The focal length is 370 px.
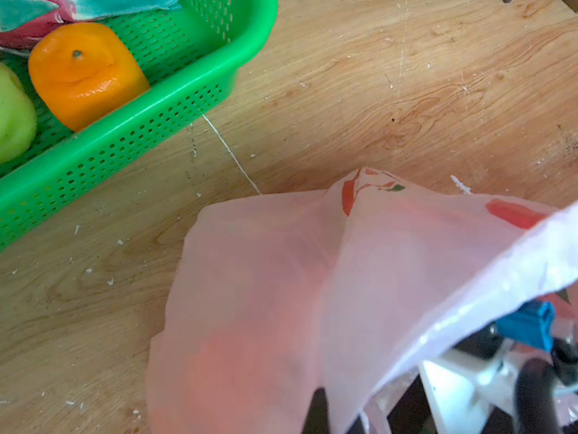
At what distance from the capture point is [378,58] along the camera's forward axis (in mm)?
358

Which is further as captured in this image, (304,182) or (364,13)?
(364,13)

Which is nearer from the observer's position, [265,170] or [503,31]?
[265,170]

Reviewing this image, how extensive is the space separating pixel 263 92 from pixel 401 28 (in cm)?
16.6

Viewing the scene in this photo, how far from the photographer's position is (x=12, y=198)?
0.671 ft

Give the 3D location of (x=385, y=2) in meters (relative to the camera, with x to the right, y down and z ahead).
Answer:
(0.106, -0.218, 0.378)

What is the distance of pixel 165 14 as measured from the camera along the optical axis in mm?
348

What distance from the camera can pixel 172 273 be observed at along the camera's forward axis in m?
0.294

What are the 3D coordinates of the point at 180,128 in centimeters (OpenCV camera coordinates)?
(-8.7, -6.9, 31.0)

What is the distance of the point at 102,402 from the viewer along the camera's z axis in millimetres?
269

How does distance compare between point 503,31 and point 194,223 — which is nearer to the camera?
point 194,223

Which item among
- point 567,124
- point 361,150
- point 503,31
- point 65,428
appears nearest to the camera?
point 65,428

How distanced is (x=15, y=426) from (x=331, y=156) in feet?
0.928

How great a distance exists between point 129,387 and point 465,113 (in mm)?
361

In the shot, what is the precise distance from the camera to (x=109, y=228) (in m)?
0.300

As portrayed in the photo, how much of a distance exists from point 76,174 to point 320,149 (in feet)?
0.602

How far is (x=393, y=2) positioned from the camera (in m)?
0.379

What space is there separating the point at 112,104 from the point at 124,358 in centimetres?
16.8

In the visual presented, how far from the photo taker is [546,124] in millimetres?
351

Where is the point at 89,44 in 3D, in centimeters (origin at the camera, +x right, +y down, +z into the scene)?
(-14.4, -11.8, 28.1)

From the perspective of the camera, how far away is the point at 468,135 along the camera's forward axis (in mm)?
341

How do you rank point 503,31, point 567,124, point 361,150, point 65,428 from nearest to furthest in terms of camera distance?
point 65,428 < point 361,150 < point 567,124 < point 503,31

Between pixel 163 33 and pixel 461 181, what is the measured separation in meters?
0.305
